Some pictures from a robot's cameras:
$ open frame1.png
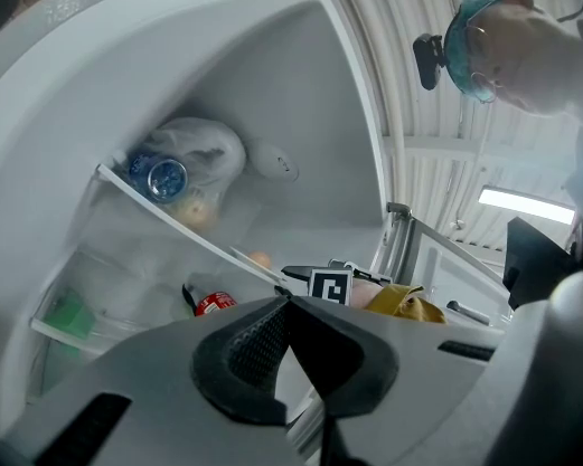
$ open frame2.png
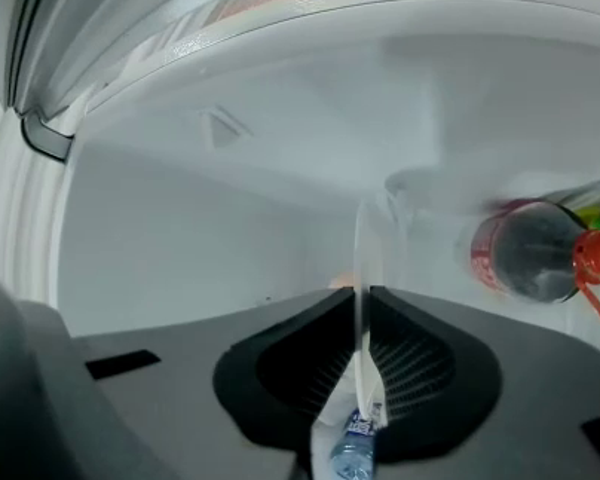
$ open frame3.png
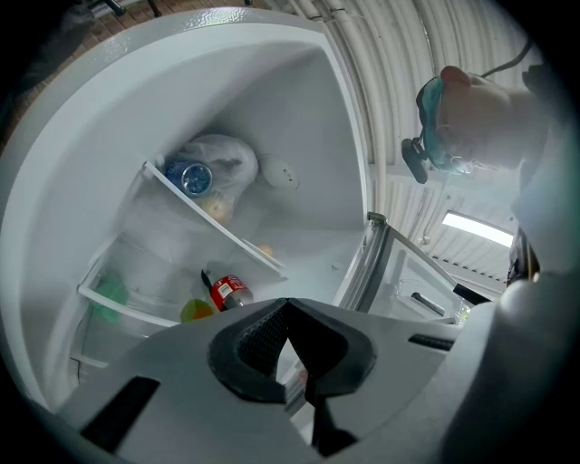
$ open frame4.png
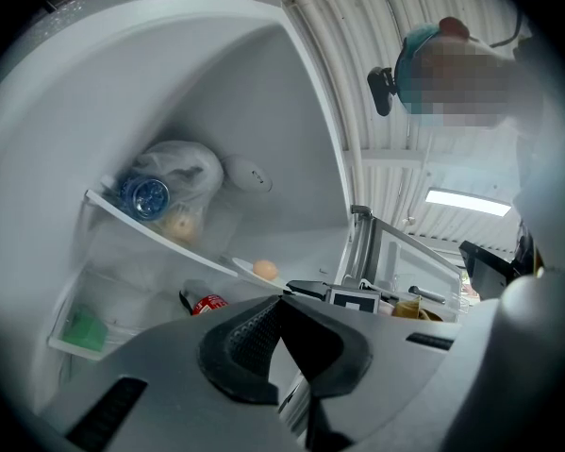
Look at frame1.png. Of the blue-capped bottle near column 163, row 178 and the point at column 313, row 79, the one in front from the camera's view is the point at column 313, row 79.
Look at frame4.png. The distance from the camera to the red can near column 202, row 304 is 12 inches.
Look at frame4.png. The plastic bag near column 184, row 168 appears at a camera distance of 8 inches.
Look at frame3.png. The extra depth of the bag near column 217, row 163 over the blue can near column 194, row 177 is 2 inches.
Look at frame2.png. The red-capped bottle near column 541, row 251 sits 5 inches from the camera.
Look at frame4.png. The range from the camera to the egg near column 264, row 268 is 11 inches.
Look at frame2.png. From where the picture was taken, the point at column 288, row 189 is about 9 inches away.
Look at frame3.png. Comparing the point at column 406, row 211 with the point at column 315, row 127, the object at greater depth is the point at column 406, row 211.
